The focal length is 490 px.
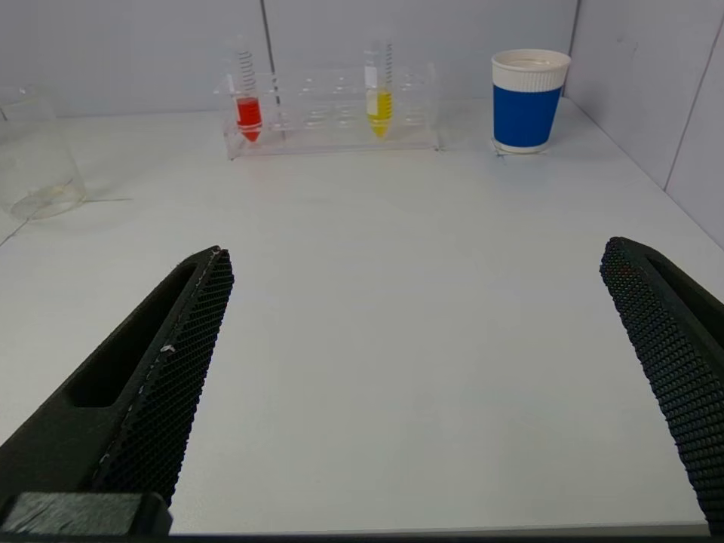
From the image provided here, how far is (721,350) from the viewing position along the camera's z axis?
0.271 feet

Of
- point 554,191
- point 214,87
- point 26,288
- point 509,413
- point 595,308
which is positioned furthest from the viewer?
point 214,87

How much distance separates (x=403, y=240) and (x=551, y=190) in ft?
0.53

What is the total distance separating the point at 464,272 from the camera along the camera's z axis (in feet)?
1.19

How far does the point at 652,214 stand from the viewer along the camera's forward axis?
0.41m

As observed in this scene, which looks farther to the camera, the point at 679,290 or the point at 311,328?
the point at 311,328

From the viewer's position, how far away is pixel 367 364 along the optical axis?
0.29 meters

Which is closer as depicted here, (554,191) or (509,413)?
(509,413)

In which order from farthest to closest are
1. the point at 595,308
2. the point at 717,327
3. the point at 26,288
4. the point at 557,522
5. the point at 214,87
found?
the point at 214,87 → the point at 26,288 → the point at 595,308 → the point at 557,522 → the point at 717,327

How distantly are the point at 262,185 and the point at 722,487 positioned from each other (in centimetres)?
46.9

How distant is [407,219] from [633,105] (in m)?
0.28

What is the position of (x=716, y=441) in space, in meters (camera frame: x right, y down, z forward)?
(0.059, 0.028, 0.079)

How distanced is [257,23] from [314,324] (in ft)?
1.59

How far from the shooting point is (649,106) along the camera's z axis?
1.526 feet

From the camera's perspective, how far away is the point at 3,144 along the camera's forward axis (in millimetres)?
426

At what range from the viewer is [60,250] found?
422 mm

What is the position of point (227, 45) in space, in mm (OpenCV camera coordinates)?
(-177, -298, 656)

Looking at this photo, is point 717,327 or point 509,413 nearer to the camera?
point 717,327

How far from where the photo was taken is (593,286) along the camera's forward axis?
13.39 inches

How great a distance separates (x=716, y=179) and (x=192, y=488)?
1.385 ft

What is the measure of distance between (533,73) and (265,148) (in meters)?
0.29

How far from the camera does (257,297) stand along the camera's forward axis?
13.90 inches

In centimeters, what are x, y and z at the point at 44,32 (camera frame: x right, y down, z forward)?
(-41.6, -31.2, 65.7)
